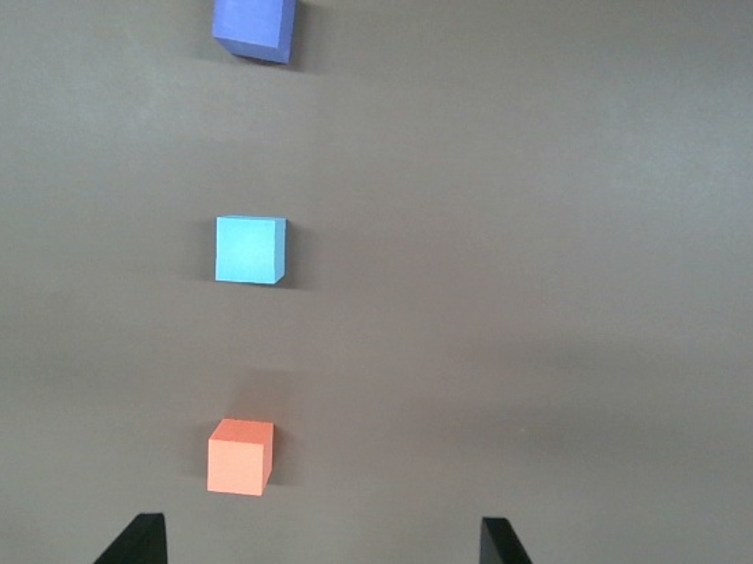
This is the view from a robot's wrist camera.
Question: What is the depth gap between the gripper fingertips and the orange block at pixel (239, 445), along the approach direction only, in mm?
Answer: Approximately 404 millimetres.

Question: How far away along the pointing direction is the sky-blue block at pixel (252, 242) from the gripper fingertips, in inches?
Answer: Still 14.5 inches.

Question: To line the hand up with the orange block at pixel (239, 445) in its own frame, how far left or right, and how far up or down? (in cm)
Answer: The gripper should go 12.0 centimetres left and 10.8 centimetres down.

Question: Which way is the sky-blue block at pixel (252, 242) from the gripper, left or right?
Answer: I'm going with left.

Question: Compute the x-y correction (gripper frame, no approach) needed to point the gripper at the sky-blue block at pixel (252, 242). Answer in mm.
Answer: It's 94 millimetres left and 106 millimetres up.

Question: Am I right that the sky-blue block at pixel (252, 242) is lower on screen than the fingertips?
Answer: No.

